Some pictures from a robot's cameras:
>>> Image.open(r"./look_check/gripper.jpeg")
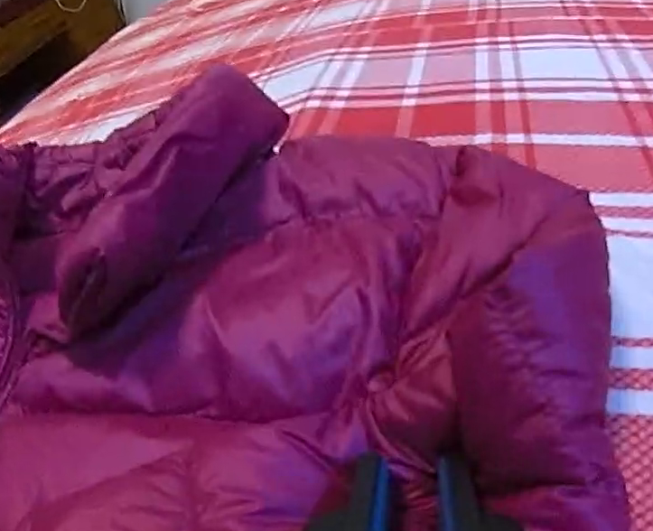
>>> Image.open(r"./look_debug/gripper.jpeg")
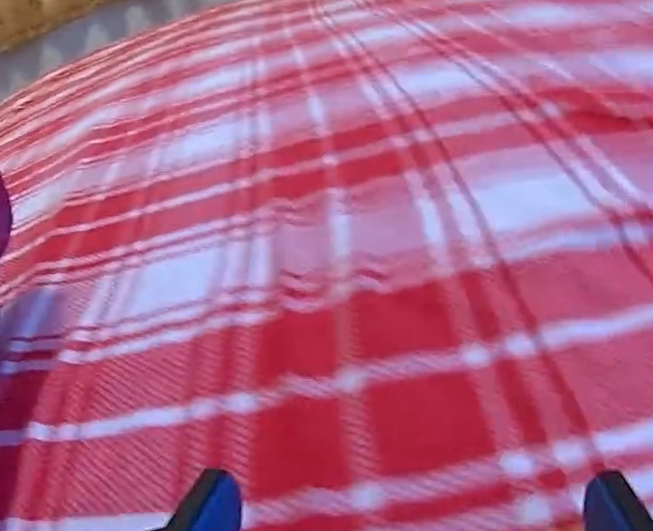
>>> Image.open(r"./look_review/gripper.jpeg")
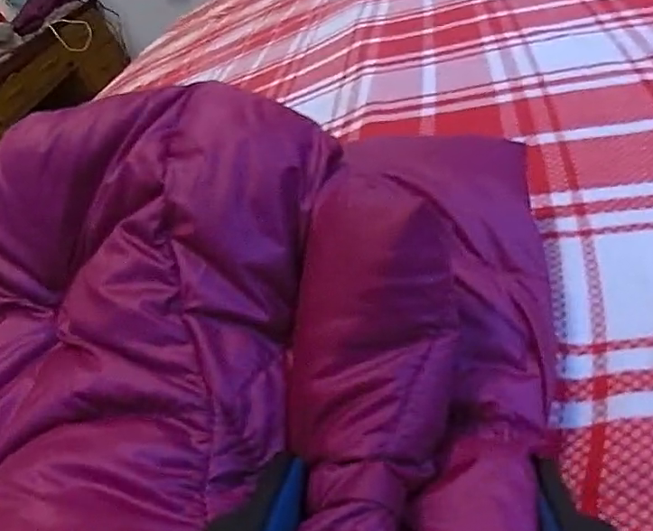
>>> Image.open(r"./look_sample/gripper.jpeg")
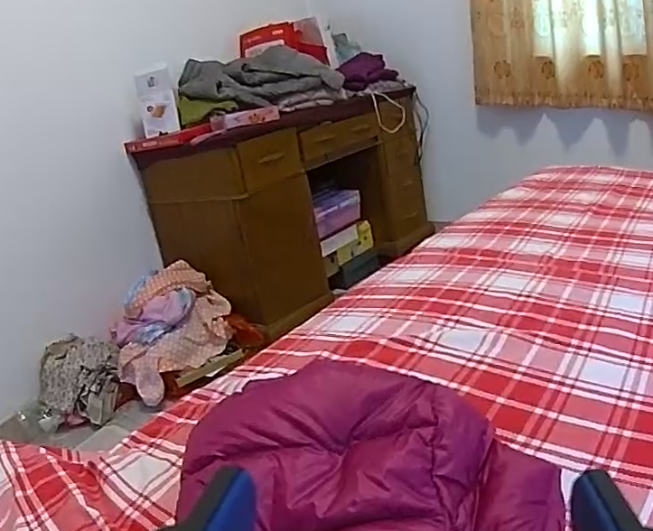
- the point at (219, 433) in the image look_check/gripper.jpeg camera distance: 0.132 m
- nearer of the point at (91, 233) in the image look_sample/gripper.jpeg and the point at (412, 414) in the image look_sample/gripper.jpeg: the point at (412, 414) in the image look_sample/gripper.jpeg
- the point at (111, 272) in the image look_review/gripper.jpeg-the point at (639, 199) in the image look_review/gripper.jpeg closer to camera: the point at (111, 272) in the image look_review/gripper.jpeg
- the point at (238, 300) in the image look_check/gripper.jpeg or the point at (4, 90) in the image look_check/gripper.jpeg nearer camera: the point at (238, 300) in the image look_check/gripper.jpeg
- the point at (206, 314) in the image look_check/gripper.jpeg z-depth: 0.152 m
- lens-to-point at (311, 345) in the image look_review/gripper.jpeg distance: 0.118 m
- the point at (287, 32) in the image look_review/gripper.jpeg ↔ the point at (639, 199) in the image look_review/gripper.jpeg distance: 0.440 m
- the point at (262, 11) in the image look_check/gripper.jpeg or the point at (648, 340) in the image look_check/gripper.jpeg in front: the point at (648, 340) in the image look_check/gripper.jpeg
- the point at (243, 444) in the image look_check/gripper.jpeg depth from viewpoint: 0.126 m
